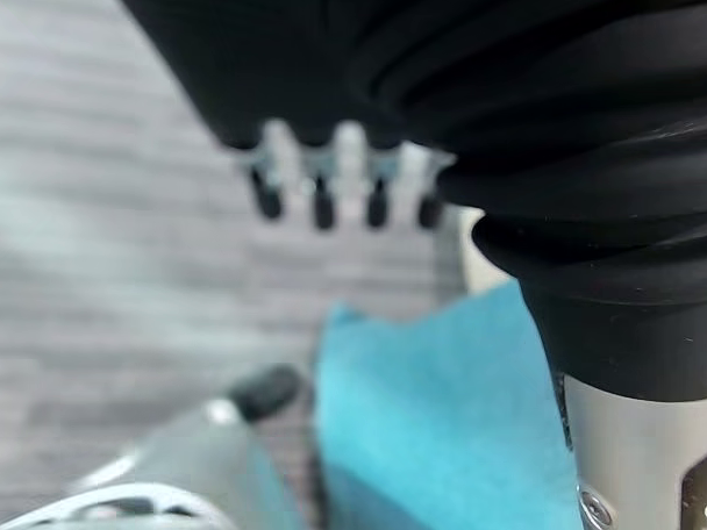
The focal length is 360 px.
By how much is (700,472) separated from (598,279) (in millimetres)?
90

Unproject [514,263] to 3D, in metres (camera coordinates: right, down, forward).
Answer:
(0.038, 0.000, 0.086)

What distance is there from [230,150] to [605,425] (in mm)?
137

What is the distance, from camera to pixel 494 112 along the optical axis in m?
0.07

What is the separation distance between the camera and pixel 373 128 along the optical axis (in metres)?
0.10

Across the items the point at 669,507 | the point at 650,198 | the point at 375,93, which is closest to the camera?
the point at 650,198

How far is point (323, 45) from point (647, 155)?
59 mm

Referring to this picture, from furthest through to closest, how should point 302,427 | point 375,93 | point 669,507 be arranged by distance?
point 302,427 → point 669,507 → point 375,93

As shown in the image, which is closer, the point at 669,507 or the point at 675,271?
the point at 675,271

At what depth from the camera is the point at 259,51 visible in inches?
2.98

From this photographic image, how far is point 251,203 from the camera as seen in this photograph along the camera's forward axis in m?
0.67

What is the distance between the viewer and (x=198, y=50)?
0.08 m

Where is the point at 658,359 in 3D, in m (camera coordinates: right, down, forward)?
(0.070, 0.022, 0.080)

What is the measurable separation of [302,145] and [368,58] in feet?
0.15

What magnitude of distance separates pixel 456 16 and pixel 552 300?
6.8 cm

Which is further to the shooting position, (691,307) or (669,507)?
(669,507)

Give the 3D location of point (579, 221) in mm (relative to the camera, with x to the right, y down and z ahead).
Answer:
(44, -8, 70)

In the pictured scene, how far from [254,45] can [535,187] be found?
2.36 inches

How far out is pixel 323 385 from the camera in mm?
558

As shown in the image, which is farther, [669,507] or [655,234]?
[669,507]

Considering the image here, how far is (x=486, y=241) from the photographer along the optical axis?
0.304 feet

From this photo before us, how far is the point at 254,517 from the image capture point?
7.74 inches

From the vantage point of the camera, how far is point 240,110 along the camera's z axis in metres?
0.10
